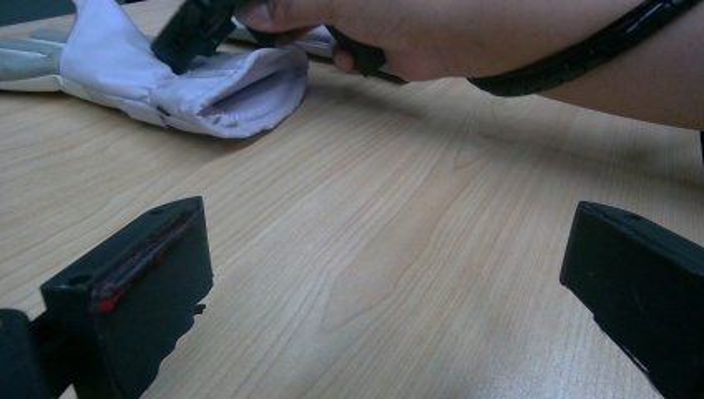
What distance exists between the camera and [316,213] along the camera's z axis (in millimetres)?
183

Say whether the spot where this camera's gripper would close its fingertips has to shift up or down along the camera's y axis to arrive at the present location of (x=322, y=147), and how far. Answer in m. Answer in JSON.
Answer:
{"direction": "up", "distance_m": 0.041}

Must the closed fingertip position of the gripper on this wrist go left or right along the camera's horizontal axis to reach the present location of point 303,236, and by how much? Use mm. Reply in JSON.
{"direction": "left", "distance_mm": 33}

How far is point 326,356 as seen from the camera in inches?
4.99

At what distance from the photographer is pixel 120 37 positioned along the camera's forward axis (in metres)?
0.240

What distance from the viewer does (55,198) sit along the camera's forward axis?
181 millimetres

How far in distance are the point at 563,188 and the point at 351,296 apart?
14.6 centimetres

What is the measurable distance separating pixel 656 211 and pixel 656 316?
6.76 inches

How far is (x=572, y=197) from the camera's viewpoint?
0.669 feet

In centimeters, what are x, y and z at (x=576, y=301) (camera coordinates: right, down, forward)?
(9.4, 4.2, 14.9)

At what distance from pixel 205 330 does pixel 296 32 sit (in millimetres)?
191

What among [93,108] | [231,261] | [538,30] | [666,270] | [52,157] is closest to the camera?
[666,270]

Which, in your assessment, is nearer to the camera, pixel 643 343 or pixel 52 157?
pixel 643 343

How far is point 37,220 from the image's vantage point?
0.169 metres

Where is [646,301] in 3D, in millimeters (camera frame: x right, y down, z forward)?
(57, 20, 69)

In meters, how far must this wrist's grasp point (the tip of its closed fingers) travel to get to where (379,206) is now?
0.076

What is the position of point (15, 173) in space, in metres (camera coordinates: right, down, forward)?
(-0.182, -0.014, 0.194)

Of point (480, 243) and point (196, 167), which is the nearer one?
point (480, 243)

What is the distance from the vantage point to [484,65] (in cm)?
21.1

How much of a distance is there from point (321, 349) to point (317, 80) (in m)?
0.235

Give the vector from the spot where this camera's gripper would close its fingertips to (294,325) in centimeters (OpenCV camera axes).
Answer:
(-3.1, 4.0, 2.2)

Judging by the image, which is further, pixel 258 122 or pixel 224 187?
pixel 258 122

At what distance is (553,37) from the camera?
7.36 inches

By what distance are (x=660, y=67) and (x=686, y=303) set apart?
17.5cm

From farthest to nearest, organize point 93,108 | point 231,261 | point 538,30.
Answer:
point 93,108 > point 538,30 > point 231,261

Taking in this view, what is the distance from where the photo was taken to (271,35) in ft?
0.775

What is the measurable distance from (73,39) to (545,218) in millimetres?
316
